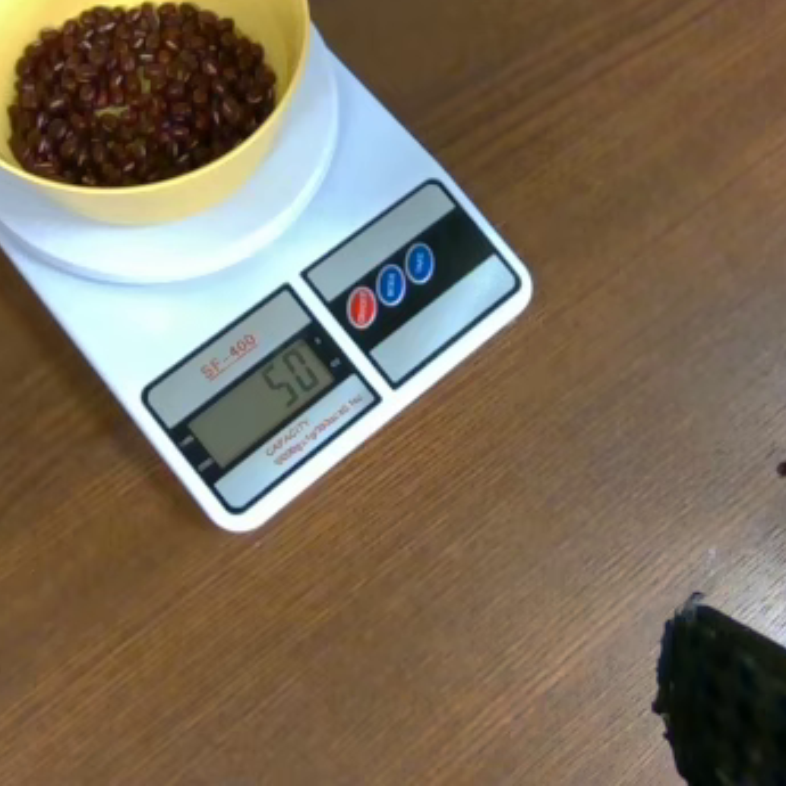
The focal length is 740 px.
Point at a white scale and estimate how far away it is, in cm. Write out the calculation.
Pixel: (269, 317)
Edges: (85, 354), (388, 112)
Span in the image = sqrt((388 - 85)**2 + (354 - 112)**2) = 388 px
Real span ~ 15.1 cm
Distance from the camera = focal length * real span / span in the image = 740 * 15.1 / 388 = 28.8 cm
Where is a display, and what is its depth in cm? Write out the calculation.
Pixel: (274, 395)
Edges: (205, 446), (318, 359)
Span in the image = sqrt((318 - 205)**2 + (446 - 359)**2) = 143 px
Real span ~ 5.2 cm
Distance from the camera = focal length * real span / span in the image = 740 * 5.2 / 143 = 26.9 cm
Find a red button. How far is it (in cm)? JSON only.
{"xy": [361, 299], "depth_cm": 27.8}
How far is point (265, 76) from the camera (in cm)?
26.8
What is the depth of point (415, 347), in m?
0.277
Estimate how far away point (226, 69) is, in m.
0.269
